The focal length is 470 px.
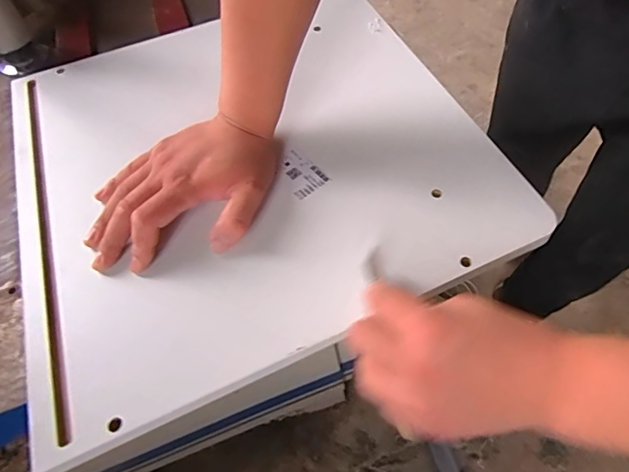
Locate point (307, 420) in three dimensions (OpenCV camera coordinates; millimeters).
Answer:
(-11, 426, 1135)

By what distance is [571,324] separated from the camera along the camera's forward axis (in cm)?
116.1

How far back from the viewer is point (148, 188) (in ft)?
1.359

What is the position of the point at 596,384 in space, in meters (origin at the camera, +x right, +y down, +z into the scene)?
(0.164, 0.086, 0.266)

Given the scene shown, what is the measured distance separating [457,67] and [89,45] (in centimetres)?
141.3

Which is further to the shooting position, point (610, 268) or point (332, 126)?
point (610, 268)

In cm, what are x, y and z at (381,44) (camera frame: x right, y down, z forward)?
(8.0, -23.0, 54.6)

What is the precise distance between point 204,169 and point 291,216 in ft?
0.278

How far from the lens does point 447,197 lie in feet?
1.369

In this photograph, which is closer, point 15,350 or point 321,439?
point 15,350

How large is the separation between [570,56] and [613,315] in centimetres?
85.0

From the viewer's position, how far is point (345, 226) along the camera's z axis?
1.382ft

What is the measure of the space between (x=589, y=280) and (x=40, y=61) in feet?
2.956

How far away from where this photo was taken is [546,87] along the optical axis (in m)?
0.595

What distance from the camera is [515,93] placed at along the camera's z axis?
2.148ft

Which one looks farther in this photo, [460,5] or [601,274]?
[460,5]

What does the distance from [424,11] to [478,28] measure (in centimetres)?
26.5

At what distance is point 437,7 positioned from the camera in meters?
1.934

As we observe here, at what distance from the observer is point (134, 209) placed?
404mm

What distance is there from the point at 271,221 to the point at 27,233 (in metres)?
0.214

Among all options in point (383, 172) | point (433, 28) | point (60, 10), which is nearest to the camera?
point (383, 172)

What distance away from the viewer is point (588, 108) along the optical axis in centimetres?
54.5

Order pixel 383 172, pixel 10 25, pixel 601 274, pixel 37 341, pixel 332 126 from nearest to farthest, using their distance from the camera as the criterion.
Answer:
pixel 37 341 < pixel 383 172 < pixel 332 126 < pixel 10 25 < pixel 601 274
